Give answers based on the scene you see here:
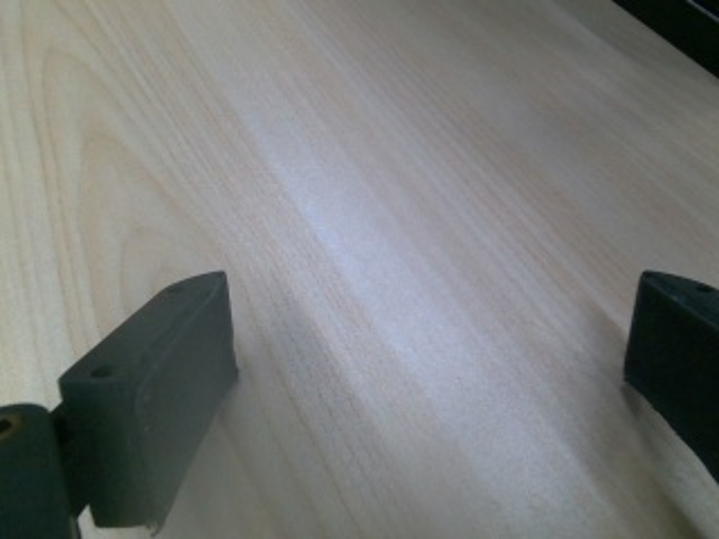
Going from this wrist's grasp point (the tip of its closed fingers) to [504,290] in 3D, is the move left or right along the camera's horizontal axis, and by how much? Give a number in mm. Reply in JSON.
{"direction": "right", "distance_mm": 18}

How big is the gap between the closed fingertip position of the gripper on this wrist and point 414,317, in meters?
0.007

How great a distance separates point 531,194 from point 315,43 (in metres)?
0.08

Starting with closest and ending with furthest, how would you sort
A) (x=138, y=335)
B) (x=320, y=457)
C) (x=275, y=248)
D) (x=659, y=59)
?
1. (x=138, y=335)
2. (x=320, y=457)
3. (x=275, y=248)
4. (x=659, y=59)

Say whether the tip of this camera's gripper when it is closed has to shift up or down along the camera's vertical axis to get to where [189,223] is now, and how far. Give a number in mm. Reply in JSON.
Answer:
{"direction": "up", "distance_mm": 18}

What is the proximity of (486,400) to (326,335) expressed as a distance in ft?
0.12

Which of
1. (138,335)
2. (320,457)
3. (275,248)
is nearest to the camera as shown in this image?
(138,335)

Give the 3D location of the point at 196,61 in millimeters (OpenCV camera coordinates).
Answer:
(-50, -64, 152)

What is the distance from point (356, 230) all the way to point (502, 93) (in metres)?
0.06

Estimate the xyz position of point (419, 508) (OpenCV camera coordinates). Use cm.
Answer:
(1.1, 4.4, 8.9)

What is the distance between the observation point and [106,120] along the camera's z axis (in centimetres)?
14.2

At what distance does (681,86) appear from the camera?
13.5cm

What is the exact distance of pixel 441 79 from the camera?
142 mm

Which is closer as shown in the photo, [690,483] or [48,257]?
[690,483]

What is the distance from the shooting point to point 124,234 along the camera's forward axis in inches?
4.83

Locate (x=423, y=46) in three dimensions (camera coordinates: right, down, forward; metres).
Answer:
(0.020, -0.069, 0.150)

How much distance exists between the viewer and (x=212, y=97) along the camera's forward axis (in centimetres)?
14.4

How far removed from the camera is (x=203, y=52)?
0.15 meters

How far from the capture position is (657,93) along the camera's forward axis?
0.13 metres

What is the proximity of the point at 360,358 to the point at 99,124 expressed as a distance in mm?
102

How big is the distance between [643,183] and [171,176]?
0.12 meters

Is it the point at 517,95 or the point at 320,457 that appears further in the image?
the point at 517,95

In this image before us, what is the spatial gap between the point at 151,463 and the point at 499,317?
7.2cm

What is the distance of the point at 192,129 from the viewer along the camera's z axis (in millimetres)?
139

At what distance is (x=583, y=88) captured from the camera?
0.14 metres

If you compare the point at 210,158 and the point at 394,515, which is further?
the point at 210,158

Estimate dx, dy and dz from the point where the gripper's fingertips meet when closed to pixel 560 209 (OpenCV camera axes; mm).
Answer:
(35, -21, 6)
